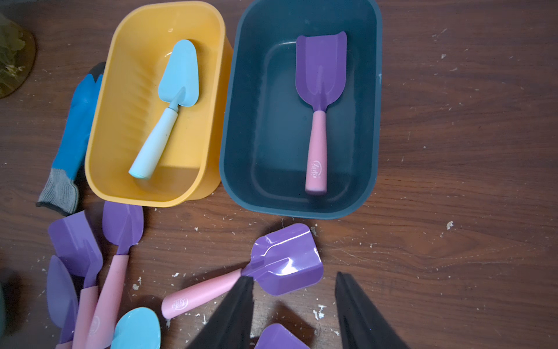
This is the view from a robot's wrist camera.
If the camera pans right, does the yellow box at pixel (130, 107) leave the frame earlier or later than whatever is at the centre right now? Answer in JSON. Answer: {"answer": "earlier"}
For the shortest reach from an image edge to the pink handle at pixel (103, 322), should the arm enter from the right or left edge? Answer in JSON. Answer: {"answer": "left"}
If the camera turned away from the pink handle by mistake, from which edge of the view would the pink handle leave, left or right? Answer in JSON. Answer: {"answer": "left"}
